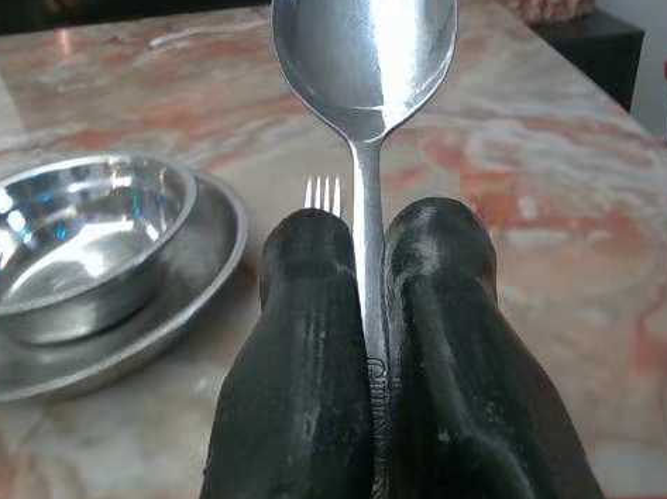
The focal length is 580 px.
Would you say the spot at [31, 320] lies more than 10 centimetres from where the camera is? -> yes
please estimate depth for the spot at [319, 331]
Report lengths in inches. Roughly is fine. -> 3 inches
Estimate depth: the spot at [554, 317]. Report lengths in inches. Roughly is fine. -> 10 inches
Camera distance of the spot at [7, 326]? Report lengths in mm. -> 215 millimetres
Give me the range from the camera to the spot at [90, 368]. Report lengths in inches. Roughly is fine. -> 8 inches
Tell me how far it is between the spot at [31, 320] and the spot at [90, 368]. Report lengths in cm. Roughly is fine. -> 3 centimetres
